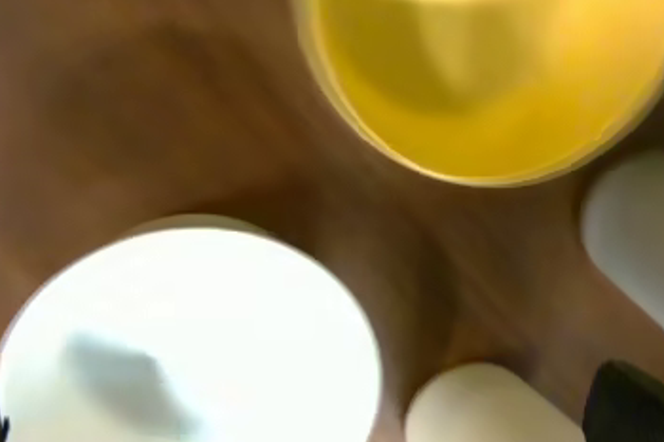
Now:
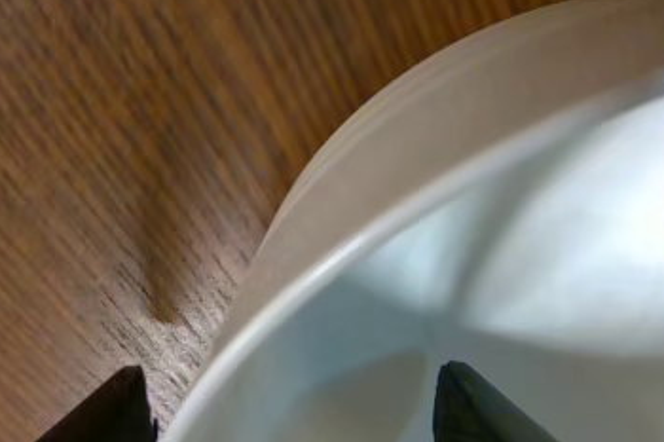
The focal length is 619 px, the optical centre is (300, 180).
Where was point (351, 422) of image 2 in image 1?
[126, 422]
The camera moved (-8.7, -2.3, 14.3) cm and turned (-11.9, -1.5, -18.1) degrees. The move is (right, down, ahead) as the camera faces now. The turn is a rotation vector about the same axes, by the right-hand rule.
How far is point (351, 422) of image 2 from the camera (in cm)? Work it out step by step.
Same point in image 1: (126, 422)
Lens distortion: small
Without the rotation = (126, 422) rotated by (11.9, 1.5, 18.1) degrees = (108, 225)
Parallax in x = 108 - 351 = -243 px
Pixels from centre = 108 - 300 = -192 px
Depth = (focal length * move right - pixels from centre * move ahead) / parallax = (619 * (-8.7) - (-192) * 14.3) / (-243) = (-5385.3 - (-2745.6)) / (-243) = -2639.7 / (-243) = 10.9 cm
